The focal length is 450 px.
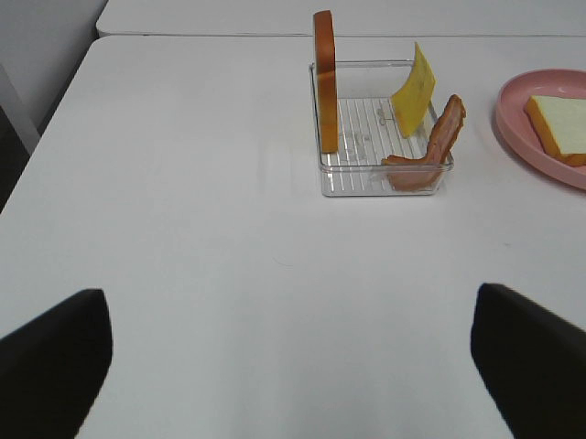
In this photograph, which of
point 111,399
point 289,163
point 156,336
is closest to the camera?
point 111,399

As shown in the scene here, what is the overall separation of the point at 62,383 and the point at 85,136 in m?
0.489

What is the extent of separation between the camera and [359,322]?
1.255 feet

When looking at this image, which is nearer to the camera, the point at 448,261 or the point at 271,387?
the point at 271,387

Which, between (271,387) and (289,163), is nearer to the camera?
(271,387)

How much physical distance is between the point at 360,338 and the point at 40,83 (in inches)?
19.88

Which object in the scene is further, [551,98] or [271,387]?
[551,98]

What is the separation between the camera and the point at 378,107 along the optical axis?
0.581 meters

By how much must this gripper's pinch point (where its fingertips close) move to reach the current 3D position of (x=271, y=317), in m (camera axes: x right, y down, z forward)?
(-0.017, 0.069, 0.264)

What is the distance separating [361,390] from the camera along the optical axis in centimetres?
34.5

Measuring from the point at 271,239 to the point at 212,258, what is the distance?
2.32 inches

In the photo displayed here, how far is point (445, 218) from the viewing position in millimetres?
461

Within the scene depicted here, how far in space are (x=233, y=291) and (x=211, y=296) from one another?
2.0cm

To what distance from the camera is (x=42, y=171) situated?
1.623ft

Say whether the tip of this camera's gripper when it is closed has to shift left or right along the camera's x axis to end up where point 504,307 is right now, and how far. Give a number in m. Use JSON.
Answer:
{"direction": "right", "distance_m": 0.050}

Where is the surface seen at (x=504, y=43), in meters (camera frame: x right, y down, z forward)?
(0.321, -0.234, 0.684)

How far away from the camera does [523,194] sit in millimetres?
484

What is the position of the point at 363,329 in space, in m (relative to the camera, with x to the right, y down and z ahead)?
(0.061, 0.109, 0.379)

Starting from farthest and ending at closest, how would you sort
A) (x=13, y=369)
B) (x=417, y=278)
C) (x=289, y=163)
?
(x=289, y=163) → (x=417, y=278) → (x=13, y=369)

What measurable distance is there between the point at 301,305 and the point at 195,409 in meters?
0.116

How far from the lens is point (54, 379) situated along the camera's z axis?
3.70 inches

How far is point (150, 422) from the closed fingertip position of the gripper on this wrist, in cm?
26.5

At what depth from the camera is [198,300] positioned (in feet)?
1.295

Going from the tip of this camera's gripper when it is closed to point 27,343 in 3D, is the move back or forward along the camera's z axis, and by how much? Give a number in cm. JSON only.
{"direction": "back", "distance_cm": 3.3}

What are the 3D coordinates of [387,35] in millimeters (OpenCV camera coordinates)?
(149, -253, 700)

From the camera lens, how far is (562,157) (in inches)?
19.33

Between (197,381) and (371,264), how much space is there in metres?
0.182
